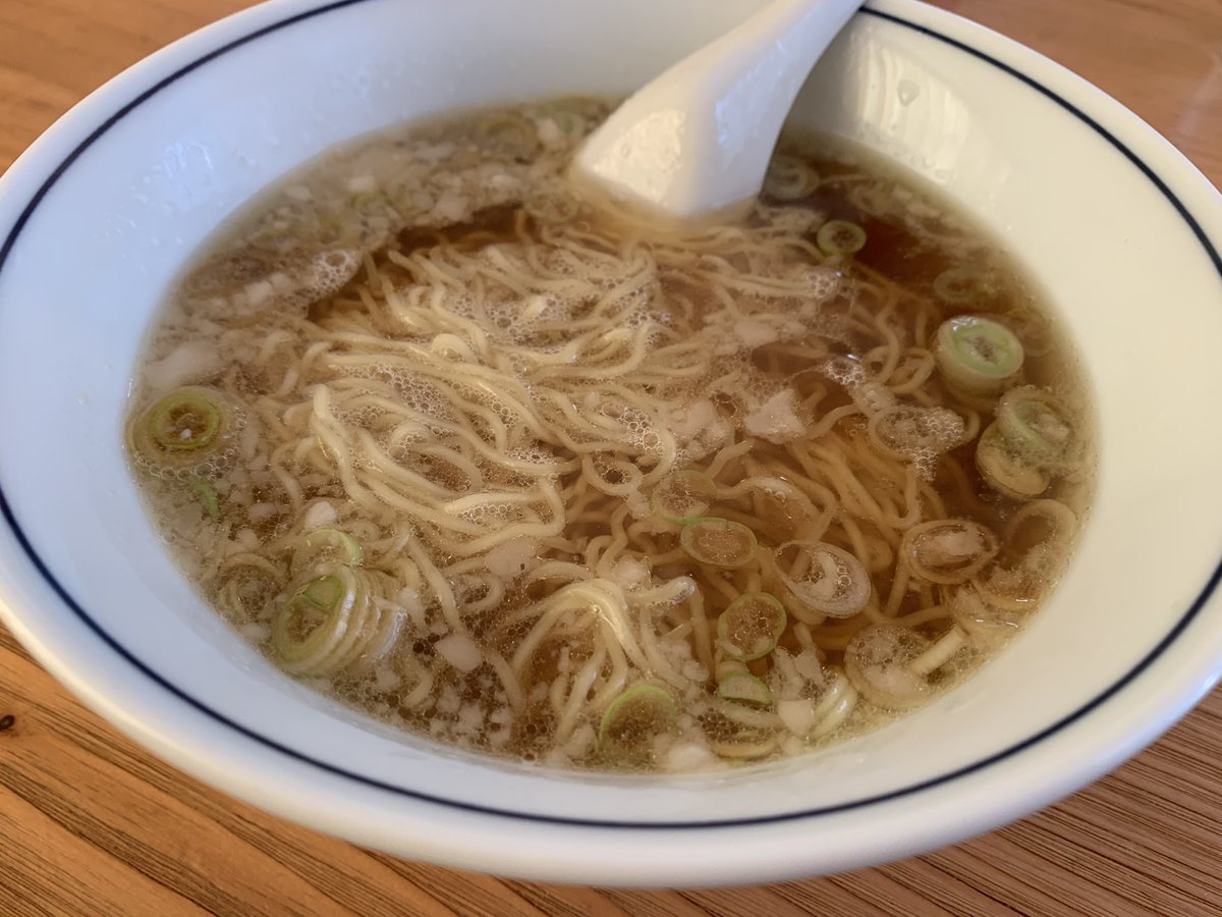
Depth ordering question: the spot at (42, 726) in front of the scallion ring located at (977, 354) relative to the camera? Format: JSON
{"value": true}
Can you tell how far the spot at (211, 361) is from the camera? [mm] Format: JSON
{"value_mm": 199}
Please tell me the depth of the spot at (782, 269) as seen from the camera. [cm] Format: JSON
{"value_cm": 22.4}
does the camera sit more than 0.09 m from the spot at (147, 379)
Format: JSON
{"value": true}
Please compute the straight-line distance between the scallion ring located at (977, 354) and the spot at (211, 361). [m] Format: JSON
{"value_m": 0.127}
